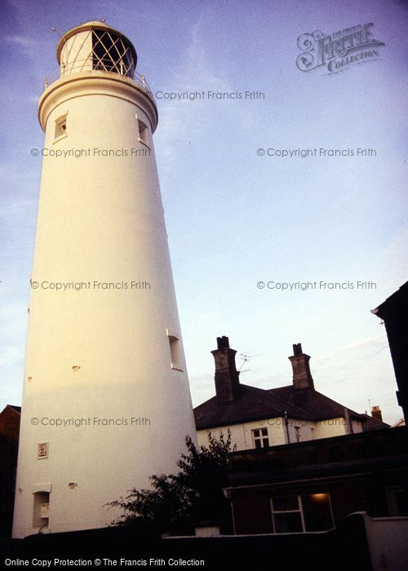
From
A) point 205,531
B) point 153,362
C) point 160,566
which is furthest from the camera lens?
point 153,362

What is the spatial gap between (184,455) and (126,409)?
2.32 metres

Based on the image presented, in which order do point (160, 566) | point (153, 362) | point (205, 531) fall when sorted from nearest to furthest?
point (160, 566)
point (205, 531)
point (153, 362)

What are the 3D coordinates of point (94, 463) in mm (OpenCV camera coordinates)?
(-2725, 4427, 11922)

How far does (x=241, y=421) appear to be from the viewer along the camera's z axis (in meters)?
25.3

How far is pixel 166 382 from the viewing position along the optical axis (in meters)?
13.7

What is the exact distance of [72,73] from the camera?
53.1 feet

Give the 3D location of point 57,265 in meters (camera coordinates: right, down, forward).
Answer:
(-4.28, -0.58, 14.02)

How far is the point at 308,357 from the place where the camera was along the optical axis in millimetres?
31469

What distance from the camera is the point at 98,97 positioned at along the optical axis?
1608cm

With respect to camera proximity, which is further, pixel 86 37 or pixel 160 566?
pixel 86 37

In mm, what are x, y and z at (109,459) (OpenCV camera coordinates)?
(-2366, 4373, 12055)

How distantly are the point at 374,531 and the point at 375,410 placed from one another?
34014 mm

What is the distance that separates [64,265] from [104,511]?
6.68 m

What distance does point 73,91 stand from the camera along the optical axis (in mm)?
16141

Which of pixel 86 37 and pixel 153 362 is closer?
pixel 153 362

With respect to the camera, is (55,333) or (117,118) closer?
(55,333)

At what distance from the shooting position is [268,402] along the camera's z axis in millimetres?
25984

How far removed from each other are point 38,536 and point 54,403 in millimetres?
3486

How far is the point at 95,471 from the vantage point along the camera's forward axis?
467 inches

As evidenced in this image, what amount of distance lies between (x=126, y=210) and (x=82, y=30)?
7596 mm

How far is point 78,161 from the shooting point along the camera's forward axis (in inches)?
601

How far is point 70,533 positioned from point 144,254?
7.91m
